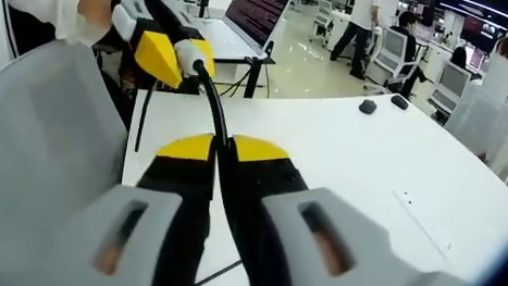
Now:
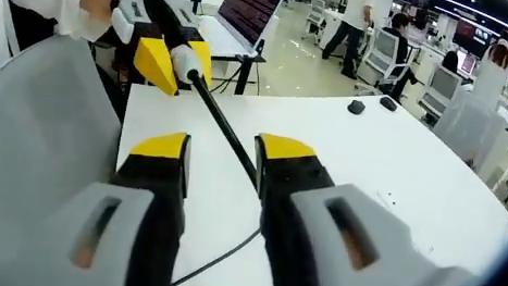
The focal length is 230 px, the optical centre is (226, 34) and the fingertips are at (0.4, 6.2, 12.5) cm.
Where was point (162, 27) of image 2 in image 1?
[164, 26]
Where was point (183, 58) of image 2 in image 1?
[187, 50]
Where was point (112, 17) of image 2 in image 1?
[113, 16]
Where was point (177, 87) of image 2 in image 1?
[182, 78]
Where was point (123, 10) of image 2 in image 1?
[125, 6]
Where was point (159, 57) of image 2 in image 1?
[162, 49]
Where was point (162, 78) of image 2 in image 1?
[166, 70]
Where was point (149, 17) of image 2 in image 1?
[151, 15]
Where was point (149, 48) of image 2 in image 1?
[152, 40]
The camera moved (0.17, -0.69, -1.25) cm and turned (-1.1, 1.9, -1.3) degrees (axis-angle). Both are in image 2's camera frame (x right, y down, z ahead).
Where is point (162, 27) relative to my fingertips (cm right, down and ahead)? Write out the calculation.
In image 1: (164, 26)
Lens distortion: small
Corrected for the turn = (164, 26) rotated by (1.1, -1.9, 1.3) degrees = (156, 20)
Parallax in y = 20 − 27 = -7 px, too small to triangulate
Depth ≈ 22.4 cm
Right of the camera ≈ -6.4 cm
Down from the camera ≈ -0.7 cm
From the fingertips = (right, down, depth) − fingertips = (-6.4, -0.7, 22.4) − (0.4, 6.2, 12.5) = (-6.8, -6.9, 9.9) cm
If I closed now, would that point be between the fingertips? no
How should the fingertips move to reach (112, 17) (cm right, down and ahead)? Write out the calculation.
In image 1: (113, 16)
Lens distortion: too large to triangulate
Depth ≈ 19.7 cm
Right of the camera ≈ -10.7 cm
Down from the camera ≈ -1.6 cm
From the fingertips = (right, down, depth) − fingertips = (-10.7, -1.6, 19.7) − (0.4, 6.2, 12.5) = (-11.1, -7.8, 7.2) cm
If I closed now, would that point be between the fingertips? no
